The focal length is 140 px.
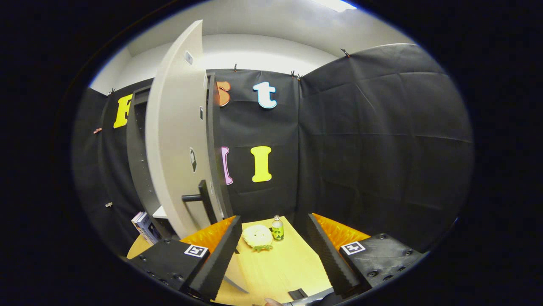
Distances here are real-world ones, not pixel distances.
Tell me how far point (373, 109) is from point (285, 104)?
2.362ft

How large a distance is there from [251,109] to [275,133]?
298 millimetres

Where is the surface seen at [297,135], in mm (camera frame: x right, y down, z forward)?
(196, -228, 1170)

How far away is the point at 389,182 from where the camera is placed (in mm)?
529

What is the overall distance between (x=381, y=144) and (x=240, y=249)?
3.284 feet

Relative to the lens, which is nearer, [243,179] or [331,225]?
[331,225]

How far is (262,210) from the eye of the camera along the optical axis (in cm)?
115.3

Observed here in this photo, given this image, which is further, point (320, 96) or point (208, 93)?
point (320, 96)

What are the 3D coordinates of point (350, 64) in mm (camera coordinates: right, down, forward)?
(492, -700, 591)

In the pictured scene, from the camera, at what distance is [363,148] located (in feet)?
2.192

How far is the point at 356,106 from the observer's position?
0.665 meters

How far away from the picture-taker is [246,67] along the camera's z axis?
0.952m

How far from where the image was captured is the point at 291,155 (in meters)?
1.172

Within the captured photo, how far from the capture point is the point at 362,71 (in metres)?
0.543

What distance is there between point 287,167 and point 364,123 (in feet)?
2.414

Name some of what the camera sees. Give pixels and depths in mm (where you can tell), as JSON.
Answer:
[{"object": "green label", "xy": [277, 231], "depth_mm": 667}, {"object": "pale shelf", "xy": [160, 212]}, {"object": "wooden table", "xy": [279, 267]}, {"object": "shoe cabinet", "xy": [136, 140]}, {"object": "black bar handle", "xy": [202, 197]}]

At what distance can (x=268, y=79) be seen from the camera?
1.016 meters

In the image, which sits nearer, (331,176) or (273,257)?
(273,257)
